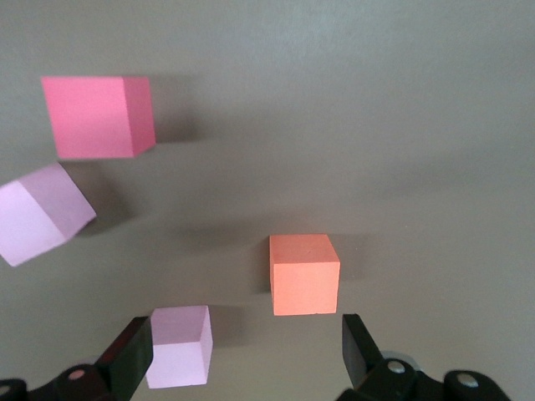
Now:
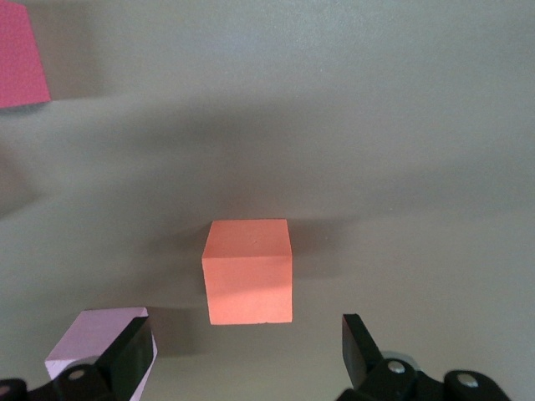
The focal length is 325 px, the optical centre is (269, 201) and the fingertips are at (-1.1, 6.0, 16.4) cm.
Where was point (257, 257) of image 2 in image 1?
[314, 263]
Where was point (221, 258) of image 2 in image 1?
[287, 264]
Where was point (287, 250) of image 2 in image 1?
[335, 257]
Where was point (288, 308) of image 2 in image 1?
[334, 302]
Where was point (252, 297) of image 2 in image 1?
[308, 294]
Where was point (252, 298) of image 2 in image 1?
[307, 294]
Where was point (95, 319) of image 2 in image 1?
[169, 315]
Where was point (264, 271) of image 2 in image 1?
[319, 274]
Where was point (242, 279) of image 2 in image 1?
[302, 279]
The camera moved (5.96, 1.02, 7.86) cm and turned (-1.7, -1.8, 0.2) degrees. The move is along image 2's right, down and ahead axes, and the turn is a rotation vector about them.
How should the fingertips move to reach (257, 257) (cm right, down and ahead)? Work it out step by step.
Same point in image 1: (314, 263)
Lens distortion: small
With the camera's turn undone = (314, 263) rotated by (1.7, 1.8, -0.2) degrees = (324, 253)
Shift in x = 324 - 257 = 67 px
Pixels from centre = 324 - 269 = 55 px
Depth = (focal length · move right - pixels from centre · move ahead) / shift = (325 · 5.96 - 55 · 7.86) / 67 = (1937 - 432.3) / 67 = 1504.7 / 67 = 22.5 cm
Right of the camera = (x - centre x) · depth / focal length = (257 - 269) · 22.5 / 325 = -0.8 cm
Down from the camera = (y - centre y) · depth / focal length = (257 - 201) · 22.5 / 325 = 3.9 cm
Offset = (right, down, depth) - fingertips = (-0.8, 3.9, 22.5) - (-1.1, 6.0, 16.4) = (0.3, -2.1, 6.1) cm
Would the fingertips close on that exact spot? no
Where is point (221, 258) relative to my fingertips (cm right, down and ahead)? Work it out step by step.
Same point in image 1: (287, 264)
Lens distortion: small
With the camera's turn undone = (287, 264) rotated by (1.7, 1.8, -0.2) degrees = (297, 254)
Shift in x = 297 - 221 = 76 px
Pixels from centre = 297 - 269 = 28 px
Depth = (focal length · move right - pixels from centre · move ahead) / shift = (325 · 5.96 - 28 · 7.86) / 76 = (1937 - 220.08) / 76 = 1716.92 / 76 = 22.6 cm
Right of the camera = (x - centre x) · depth / focal length = (221 - 269) · 22.6 / 325 = -3.3 cm
Down from the camera = (y - centre y) · depth / focal length = (258 - 201) · 22.6 / 325 = 4.0 cm
Offset = (right, down, depth) - fingertips = (-3.3, 4.0, 22.6) - (-1.1, 6.0, 16.4) = (-2.2, -2.0, 6.2) cm
Would the fingertips close on that exact spot? no
